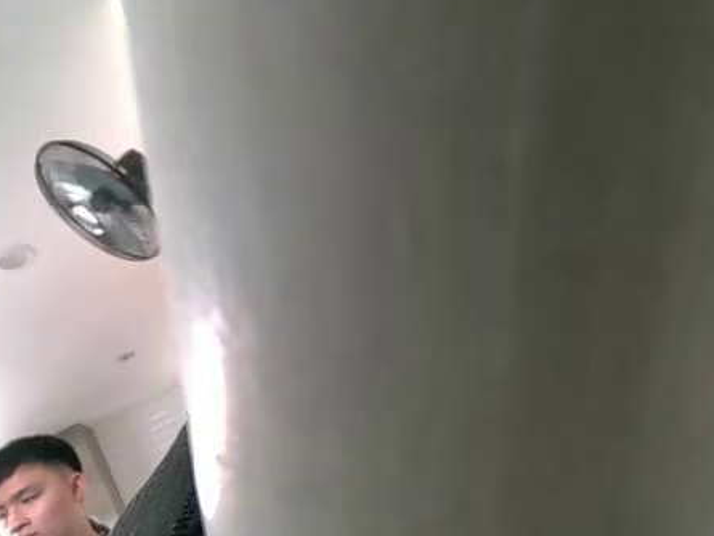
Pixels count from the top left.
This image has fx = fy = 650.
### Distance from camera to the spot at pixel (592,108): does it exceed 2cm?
Yes

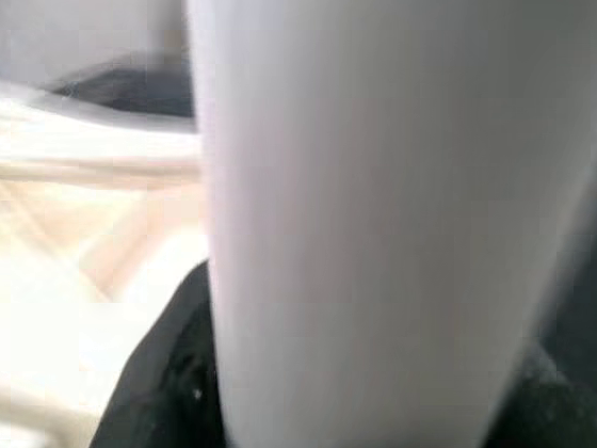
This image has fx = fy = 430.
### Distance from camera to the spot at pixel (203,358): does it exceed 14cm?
No

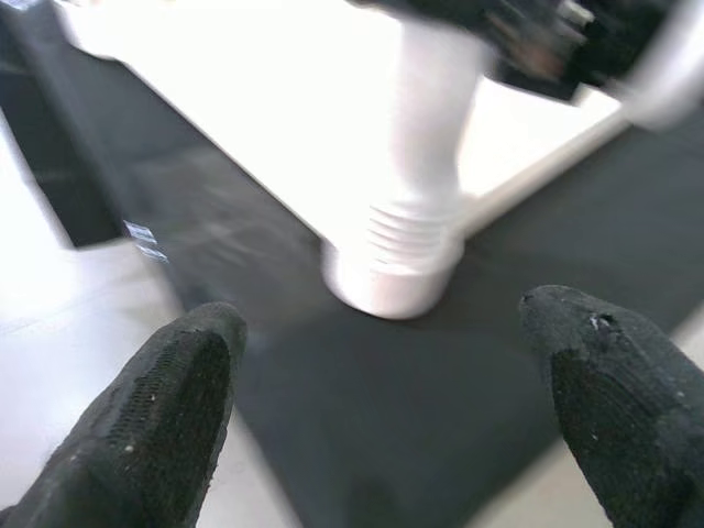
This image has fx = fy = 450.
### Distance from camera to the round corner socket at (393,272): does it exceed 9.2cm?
Yes

